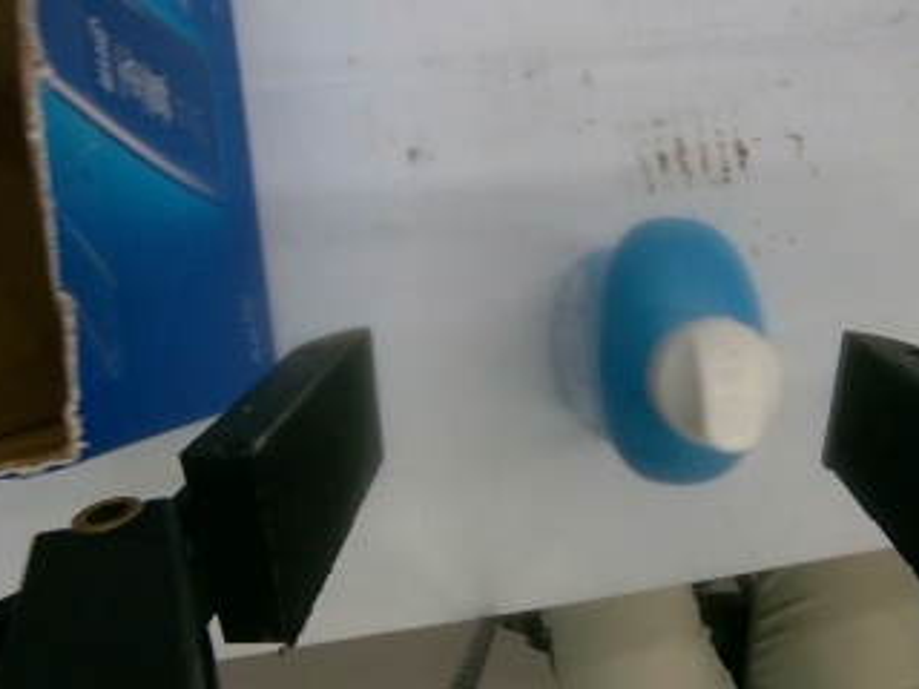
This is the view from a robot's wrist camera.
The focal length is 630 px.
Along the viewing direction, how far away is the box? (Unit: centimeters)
roughly 18.7 cm
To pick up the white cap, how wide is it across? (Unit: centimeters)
roughly 3.2 cm
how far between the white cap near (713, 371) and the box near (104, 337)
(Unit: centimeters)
roughly 17.8 cm
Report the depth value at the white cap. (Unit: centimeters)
roughly 15.1 cm
